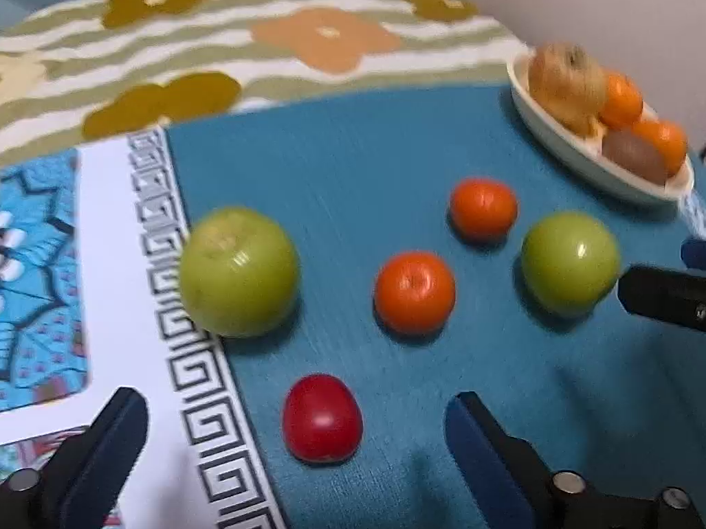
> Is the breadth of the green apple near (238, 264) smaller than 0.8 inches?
No.
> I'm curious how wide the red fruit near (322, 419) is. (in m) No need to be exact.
Around 0.03 metres across.
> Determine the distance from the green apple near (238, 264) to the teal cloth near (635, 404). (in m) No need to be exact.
Just about 0.22 metres.
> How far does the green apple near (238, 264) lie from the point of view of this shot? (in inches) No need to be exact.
Maybe 6 inches.
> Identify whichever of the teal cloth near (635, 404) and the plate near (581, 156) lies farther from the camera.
The plate, it's more distant.
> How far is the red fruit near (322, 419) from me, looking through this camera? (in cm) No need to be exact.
Approximately 15 centimetres.
